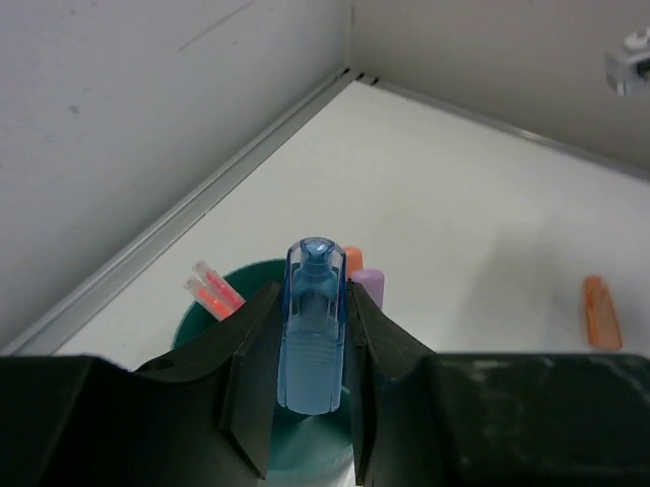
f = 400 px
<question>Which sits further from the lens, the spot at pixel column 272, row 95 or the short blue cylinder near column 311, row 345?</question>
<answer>the spot at pixel column 272, row 95</answer>
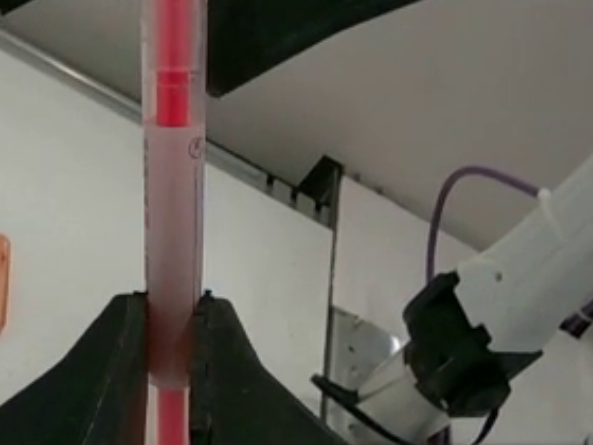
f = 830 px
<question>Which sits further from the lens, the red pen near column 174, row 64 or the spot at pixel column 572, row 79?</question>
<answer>the spot at pixel column 572, row 79</answer>
